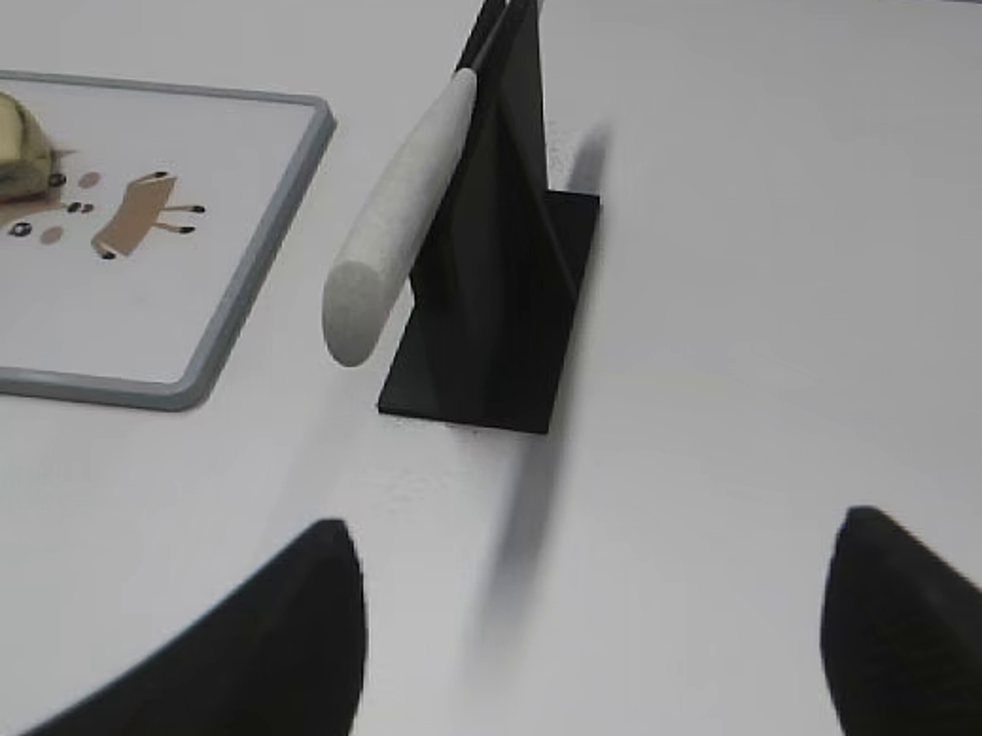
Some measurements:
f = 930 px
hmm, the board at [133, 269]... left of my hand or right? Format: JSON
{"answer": "left"}
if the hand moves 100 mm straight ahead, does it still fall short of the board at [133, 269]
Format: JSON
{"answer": true}
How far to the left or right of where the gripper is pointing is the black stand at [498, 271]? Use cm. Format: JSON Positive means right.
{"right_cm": -3.7}
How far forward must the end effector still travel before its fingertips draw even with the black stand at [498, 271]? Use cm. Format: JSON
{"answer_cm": 27.3}
